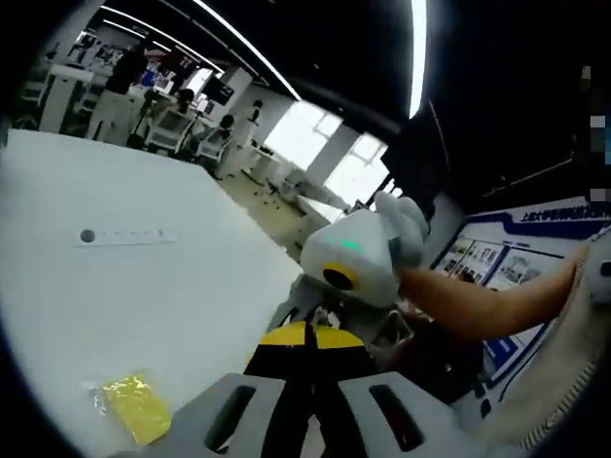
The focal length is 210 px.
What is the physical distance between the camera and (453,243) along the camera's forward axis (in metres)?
3.521

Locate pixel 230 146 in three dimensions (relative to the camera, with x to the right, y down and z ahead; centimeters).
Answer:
(-128.9, -139.9, 314.1)

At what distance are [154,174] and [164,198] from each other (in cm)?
18.0

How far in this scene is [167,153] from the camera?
2.196 meters

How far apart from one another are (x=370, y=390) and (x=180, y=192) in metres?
0.827

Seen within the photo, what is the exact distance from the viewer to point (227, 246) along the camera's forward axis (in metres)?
0.615

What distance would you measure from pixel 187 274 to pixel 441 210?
15.607 ft

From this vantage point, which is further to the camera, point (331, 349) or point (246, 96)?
point (246, 96)

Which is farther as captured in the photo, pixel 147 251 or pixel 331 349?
pixel 147 251

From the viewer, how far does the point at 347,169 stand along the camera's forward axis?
189.63 inches

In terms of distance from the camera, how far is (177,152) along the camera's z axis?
2.402 metres

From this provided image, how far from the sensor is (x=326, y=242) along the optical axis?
0.123 meters

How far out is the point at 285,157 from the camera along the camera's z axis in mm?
5214

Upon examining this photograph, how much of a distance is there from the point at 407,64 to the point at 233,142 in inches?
118.68

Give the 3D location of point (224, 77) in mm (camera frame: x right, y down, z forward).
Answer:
(-2608, -4770, 4826)

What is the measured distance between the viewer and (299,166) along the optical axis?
16.847 feet

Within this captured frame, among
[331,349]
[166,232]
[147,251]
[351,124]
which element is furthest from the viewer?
[351,124]

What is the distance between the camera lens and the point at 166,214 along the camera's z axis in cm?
52.2

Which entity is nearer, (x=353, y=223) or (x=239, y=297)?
(x=353, y=223)

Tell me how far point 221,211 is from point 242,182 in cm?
376.0

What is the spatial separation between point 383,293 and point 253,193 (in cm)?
415.1

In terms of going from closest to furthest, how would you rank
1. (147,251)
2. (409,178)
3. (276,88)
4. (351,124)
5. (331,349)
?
(331,349) → (147,251) → (409,178) → (351,124) → (276,88)

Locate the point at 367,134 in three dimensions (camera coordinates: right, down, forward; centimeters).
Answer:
(154.1, -237.2, 463.3)
